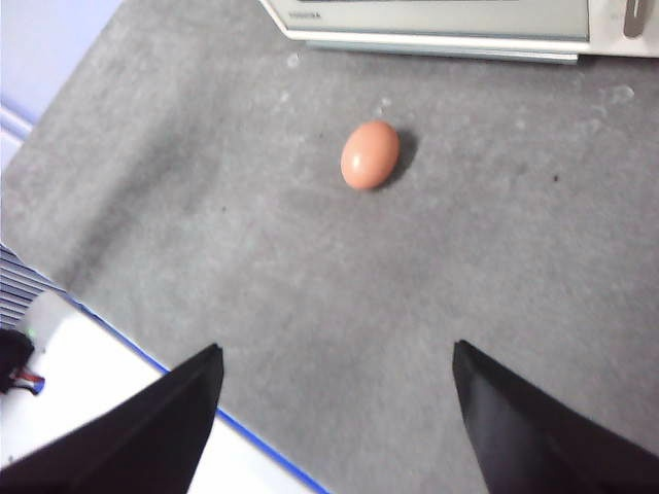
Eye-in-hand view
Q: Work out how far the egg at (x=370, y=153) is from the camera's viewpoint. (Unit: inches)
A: roughly 14.2 in
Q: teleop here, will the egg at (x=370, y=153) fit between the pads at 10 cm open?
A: yes
